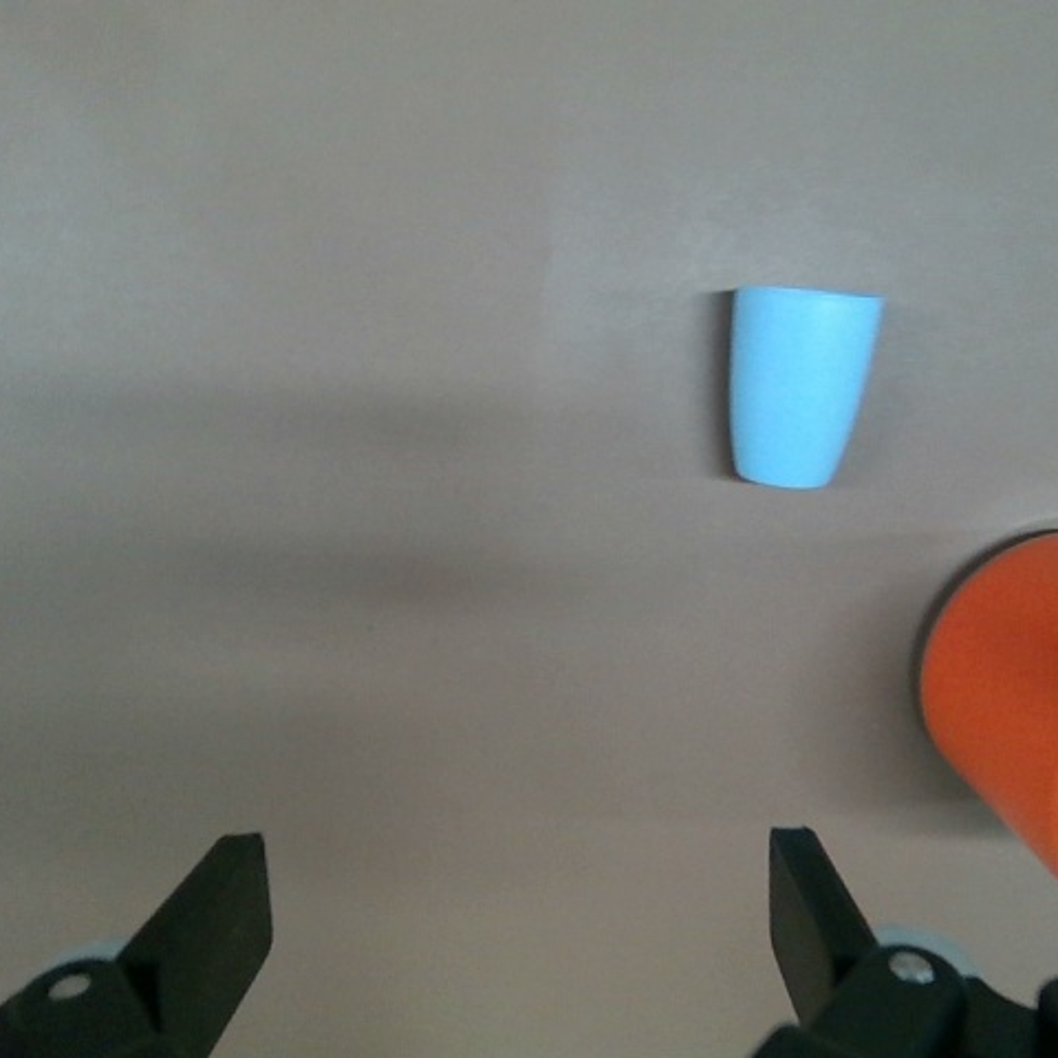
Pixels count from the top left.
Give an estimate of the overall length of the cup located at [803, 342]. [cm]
10.6 centimeters

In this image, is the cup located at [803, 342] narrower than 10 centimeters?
Yes

